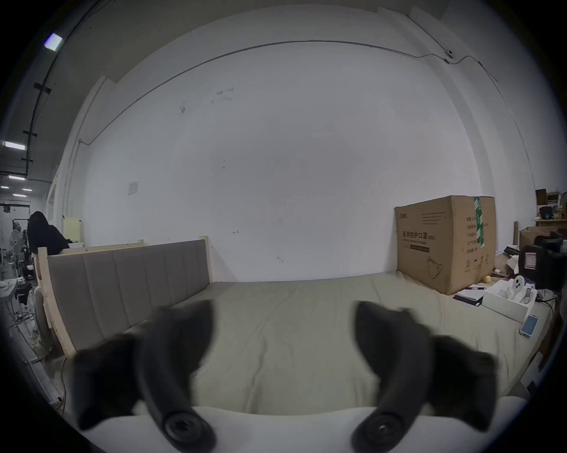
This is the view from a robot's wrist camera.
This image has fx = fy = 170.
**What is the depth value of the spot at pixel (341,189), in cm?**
118.5

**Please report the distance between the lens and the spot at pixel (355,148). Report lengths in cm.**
116.7

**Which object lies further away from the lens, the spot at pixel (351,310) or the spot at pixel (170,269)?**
spot at pixel (170,269)

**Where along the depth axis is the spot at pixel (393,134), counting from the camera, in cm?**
111.6

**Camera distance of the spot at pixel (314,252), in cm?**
120.7

